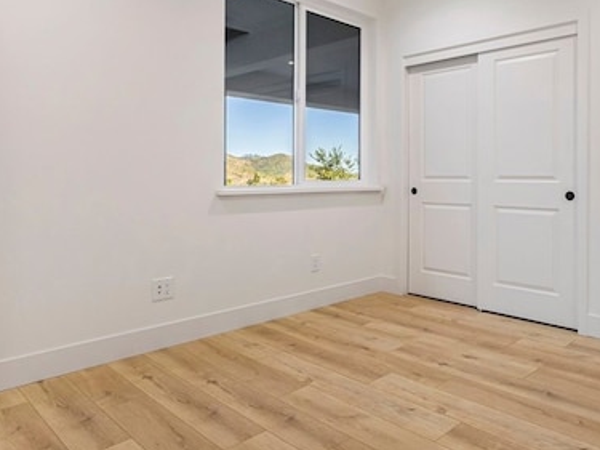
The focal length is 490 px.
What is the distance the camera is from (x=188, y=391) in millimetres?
2505

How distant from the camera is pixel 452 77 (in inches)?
148

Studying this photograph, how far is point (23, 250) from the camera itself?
2664mm

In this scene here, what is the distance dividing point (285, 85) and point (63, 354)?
2266 mm

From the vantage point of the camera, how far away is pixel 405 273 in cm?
427

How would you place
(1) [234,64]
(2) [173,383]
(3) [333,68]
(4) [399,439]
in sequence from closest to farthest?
(4) [399,439] < (2) [173,383] < (1) [234,64] < (3) [333,68]

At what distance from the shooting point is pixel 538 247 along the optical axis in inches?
130

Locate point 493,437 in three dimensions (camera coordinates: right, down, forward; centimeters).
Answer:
(76, 83, 191)

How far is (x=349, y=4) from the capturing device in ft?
12.9

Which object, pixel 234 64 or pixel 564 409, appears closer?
pixel 564 409

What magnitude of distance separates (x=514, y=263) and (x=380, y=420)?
189 cm

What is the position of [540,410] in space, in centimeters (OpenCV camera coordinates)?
(106, 81, 209)

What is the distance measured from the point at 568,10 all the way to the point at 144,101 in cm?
275

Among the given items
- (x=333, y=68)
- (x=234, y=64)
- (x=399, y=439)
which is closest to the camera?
(x=399, y=439)

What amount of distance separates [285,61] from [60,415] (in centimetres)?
267

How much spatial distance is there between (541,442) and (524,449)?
10 centimetres

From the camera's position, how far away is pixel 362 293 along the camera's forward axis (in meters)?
4.22

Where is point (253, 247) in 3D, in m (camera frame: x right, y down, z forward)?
(-0.30, 0.14, 3.51)

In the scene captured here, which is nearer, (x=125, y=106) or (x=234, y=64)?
(x=125, y=106)

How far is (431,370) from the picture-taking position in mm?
2599

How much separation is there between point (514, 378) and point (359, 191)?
2063 mm

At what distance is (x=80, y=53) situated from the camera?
2732 mm

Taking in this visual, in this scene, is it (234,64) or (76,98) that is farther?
(234,64)
